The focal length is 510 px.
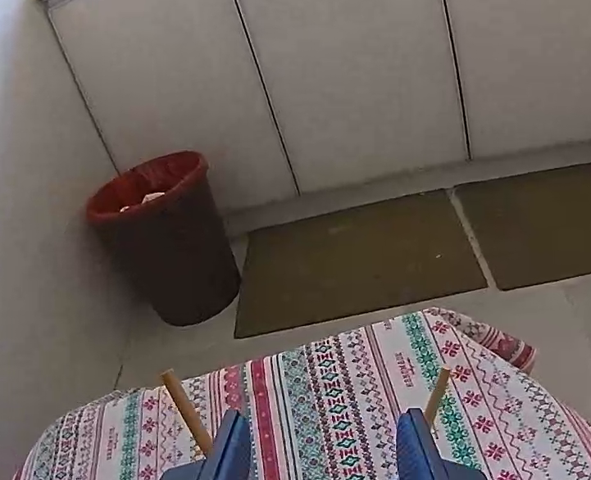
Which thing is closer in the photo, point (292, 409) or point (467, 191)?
point (292, 409)

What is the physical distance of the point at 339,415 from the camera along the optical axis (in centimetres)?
43.1

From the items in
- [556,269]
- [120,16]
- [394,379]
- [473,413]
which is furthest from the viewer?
[120,16]

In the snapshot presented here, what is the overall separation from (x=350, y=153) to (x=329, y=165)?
5.6 cm

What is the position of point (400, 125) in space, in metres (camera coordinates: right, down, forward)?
(0.229, -0.257, 1.089)

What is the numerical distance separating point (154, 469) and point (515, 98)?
101.8cm

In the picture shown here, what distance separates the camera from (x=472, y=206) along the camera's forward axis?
43.76 inches

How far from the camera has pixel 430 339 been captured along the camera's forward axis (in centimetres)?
47.1

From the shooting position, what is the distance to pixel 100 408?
530mm

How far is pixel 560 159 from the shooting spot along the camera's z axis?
110.7 cm

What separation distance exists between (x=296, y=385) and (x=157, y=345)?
0.641 metres

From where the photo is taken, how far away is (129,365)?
1.009 m

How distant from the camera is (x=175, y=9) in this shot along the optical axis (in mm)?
952

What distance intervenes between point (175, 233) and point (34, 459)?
527 millimetres

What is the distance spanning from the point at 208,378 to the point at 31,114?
26.63 inches

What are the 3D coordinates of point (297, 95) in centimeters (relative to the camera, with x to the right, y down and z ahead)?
(0.1, -31.2, 105.7)

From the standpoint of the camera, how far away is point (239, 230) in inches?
49.82

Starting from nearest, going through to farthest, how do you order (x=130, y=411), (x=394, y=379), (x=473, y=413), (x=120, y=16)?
1. (x=473, y=413)
2. (x=394, y=379)
3. (x=130, y=411)
4. (x=120, y=16)

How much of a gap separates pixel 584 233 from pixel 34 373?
107.1cm

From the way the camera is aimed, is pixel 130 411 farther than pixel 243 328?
No

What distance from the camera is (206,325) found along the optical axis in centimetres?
103.8

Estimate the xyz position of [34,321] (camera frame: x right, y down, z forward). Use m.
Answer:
(-0.443, 0.125, 0.763)

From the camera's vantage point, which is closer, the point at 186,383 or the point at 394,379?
the point at 394,379
